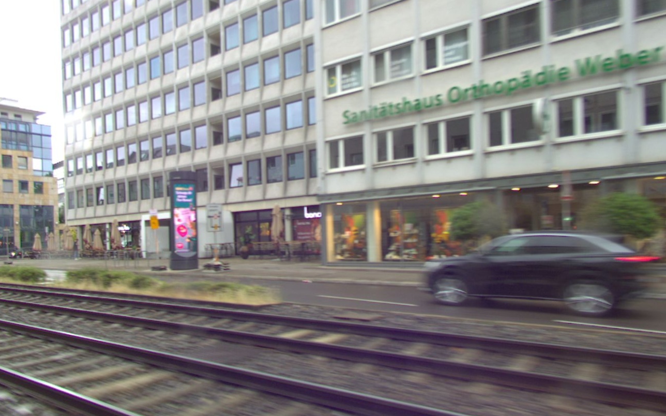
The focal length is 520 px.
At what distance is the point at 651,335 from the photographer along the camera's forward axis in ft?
26.7

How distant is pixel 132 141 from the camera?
4469cm

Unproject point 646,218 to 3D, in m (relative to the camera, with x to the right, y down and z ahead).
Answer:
(8.84, 0.33, 15.89)

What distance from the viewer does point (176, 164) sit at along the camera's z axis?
1615 inches

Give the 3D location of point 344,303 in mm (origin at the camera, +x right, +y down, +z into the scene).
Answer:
(262, 2208, 12219)

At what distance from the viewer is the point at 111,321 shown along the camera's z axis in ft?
30.1

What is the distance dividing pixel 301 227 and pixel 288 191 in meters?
2.49

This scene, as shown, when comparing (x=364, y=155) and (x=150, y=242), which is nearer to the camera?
(x=364, y=155)

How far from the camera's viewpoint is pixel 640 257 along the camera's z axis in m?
9.39

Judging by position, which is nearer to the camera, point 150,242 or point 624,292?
point 624,292

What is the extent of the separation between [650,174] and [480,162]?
517cm

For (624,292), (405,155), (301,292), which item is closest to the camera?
(624,292)

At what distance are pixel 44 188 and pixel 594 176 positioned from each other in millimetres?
72745

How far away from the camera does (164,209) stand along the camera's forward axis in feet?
137

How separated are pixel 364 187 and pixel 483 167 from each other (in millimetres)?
5073

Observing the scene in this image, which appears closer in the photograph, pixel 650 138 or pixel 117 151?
pixel 650 138

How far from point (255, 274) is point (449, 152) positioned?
929 centimetres

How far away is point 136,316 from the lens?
10496mm

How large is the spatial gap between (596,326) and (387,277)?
9.95m

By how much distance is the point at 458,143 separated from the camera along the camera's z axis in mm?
24279

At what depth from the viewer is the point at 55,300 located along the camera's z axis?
13277mm

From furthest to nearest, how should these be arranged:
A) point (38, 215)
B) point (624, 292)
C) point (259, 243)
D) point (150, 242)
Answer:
point (38, 215)
point (150, 242)
point (259, 243)
point (624, 292)

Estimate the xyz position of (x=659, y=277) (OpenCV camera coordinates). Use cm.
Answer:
(529, 113, 909)
